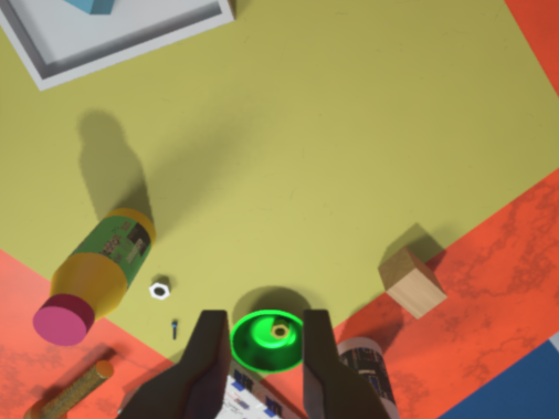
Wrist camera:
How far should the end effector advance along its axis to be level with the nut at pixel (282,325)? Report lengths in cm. Approximately 19.4 cm.
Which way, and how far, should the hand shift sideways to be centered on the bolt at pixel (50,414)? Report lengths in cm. Left 24.2 cm.
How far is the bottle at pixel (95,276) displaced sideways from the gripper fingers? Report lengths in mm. Left 118 mm.
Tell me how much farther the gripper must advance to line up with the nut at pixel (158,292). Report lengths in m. Approximately 0.203 m.
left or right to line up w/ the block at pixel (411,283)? Right.
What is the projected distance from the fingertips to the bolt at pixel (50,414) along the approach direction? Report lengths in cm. Approximately 17.5 cm.
